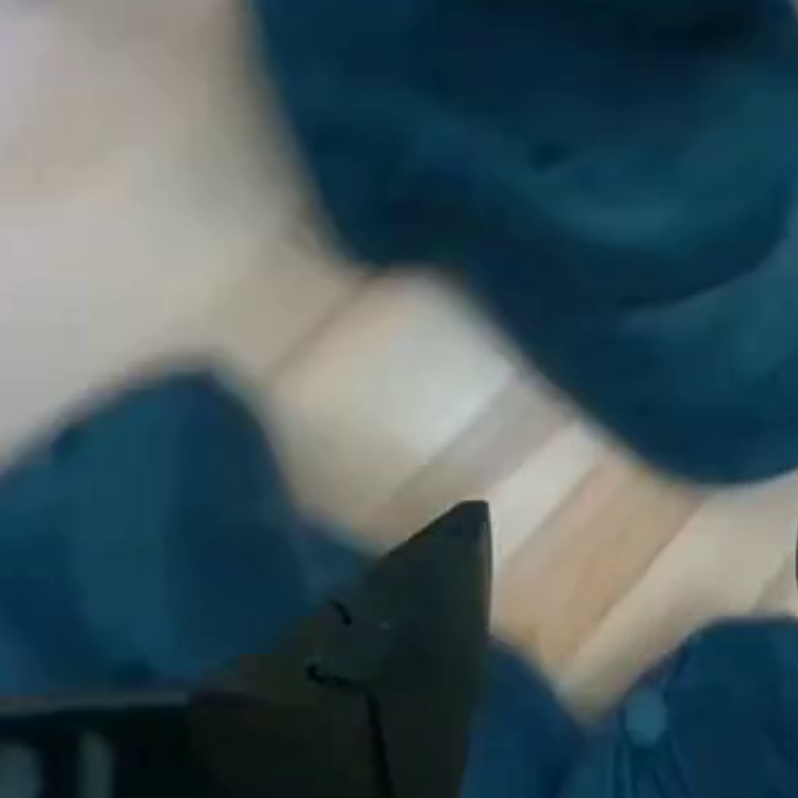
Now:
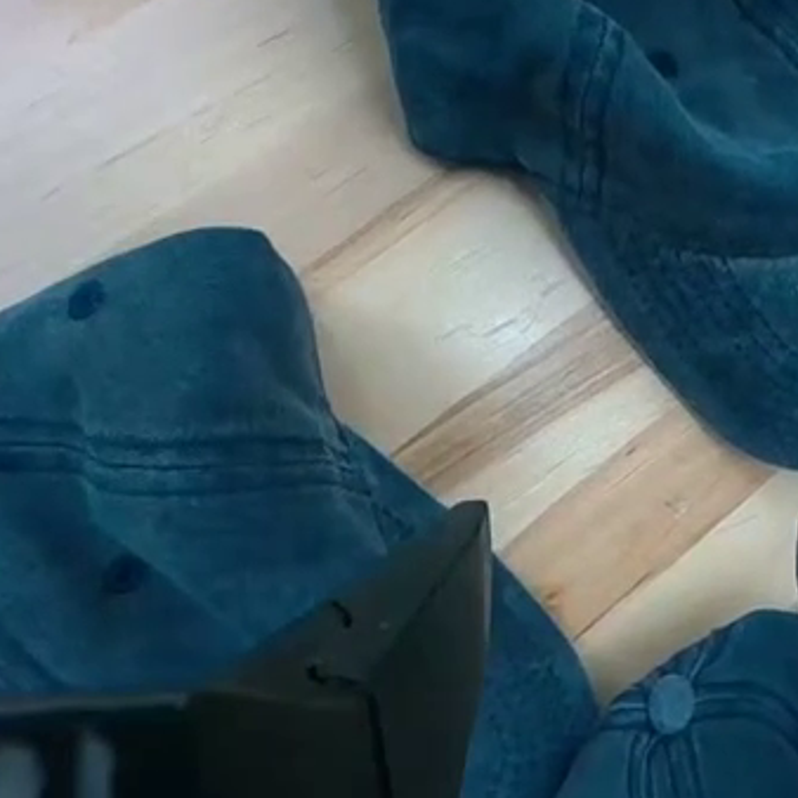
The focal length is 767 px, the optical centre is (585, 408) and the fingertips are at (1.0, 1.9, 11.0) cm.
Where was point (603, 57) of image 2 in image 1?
[485, 164]
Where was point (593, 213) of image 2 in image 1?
[506, 291]
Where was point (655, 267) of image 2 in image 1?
[568, 330]
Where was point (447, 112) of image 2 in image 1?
[366, 224]
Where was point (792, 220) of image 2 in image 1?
[674, 271]
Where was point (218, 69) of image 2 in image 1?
[168, 216]
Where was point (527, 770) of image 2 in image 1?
[519, 796]
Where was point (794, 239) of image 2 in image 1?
[680, 287]
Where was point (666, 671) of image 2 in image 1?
[640, 689]
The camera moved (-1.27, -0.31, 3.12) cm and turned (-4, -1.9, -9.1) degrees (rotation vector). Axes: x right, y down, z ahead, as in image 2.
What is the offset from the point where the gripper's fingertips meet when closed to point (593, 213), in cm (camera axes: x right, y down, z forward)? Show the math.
Match in image 1: (506, 291)
Lens distortion: small
Without the rotation = (506, 291) rotated by (4, 1.9, 9.1) degrees = (555, 227)
Disparity in x = 555 - 593 = -38 px
Pixels from centre = 555 - 585 = -30 px
Depth = (focal length * move right - pixels from centre * move ahead) / disparity = (767 * (-1.27) - (-30) * 3.12) / (-38) = (-974.09 - (-93.6)) / (-38) = -880.49 / (-38) = 23.2 cm
Right of the camera = (x - centre x) * depth / focal length = (593 - 585) * 23.2 / 767 = 0.2 cm
Down from the camera = (y - centre y) * depth / focal length = (213 - 408) * 23.2 / 767 = -5.9 cm
From the fingertips = (right, down, depth) - fingertips = (0.2, -5.9, 23.2) - (1.0, 1.9, 11.0) = (-0.8, -7.8, 12.2) cm
If I closed now, would that point be between the fingertips? no
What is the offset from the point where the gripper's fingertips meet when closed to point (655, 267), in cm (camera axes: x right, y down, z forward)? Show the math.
Match in image 1: (568, 330)
Lens distortion: small
Without the rotation = (568, 330) rotated by (4, 1.9, 9.1) degrees = (610, 276)
Disparity in x = 610 - 655 = -45 px
Pixels from centre = 610 - 585 = 25 px
Depth = (focal length * move right - pixels from centre * move ahead) / disparity = (767 * (-1.27) - 25 * 3.12) / (-45) = (-974.09 - 78) / (-45) = -1052.09 / (-45) = 23.4 cm
Right of the camera = (x - centre x) * depth / focal length = (655 - 585) * 23.4 / 767 = 2.1 cm
Down from the camera = (y - centre y) * depth / focal length = (267 - 408) * 23.4 / 767 = -4.3 cm
From the fingertips = (right, down, depth) - fingertips = (2.1, -4.3, 23.4) - (1.0, 1.9, 11.0) = (1.1, -6.2, 12.4) cm
If I closed now, would that point be between the fingertips? no
